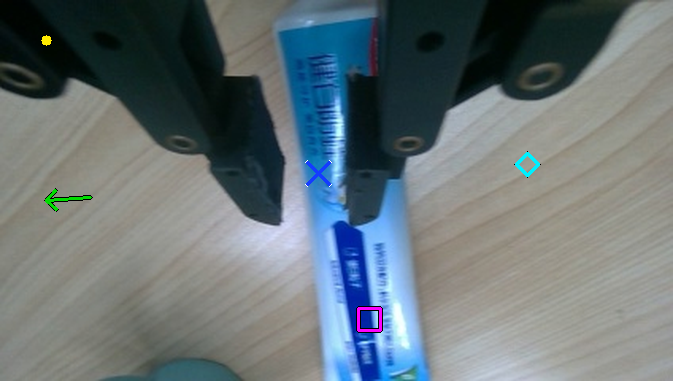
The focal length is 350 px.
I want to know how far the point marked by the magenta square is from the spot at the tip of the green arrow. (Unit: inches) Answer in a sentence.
Measured point to point, the point marked by the magenta square and the spot at the tip of the green arrow are 6.4 inches apart.
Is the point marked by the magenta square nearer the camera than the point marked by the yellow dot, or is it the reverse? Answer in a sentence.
Of the point marked by the magenta square and the point marked by the yellow dot, the one in front from the camera's view is the point marked by the yellow dot.
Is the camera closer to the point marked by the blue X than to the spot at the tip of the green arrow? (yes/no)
Yes.
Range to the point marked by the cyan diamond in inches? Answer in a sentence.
The range from the camera to the point marked by the cyan diamond is 5.7 inches.
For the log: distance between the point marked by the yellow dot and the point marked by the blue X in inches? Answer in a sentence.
Measured point to point, the point marked by the yellow dot and the point marked by the blue X are 3.5 inches apart.
